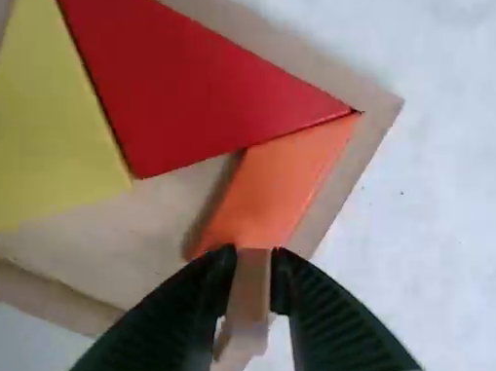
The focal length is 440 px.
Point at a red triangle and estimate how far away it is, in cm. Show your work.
Location: (188, 97)
Edges: (130, 166), (206, 28)
Size in pixels = sqrt((206 - 130)^2 + (166 - 28)^2) = 158 px
True size: about 5.0 cm
Depth = focal length * true size / size in pixels = 440 * 5.0 / 158 = 13.9 cm
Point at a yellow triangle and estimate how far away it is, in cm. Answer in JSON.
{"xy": [44, 156], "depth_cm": 14.5}
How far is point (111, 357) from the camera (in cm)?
8.9
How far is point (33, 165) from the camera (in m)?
0.147
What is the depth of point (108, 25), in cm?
13.2
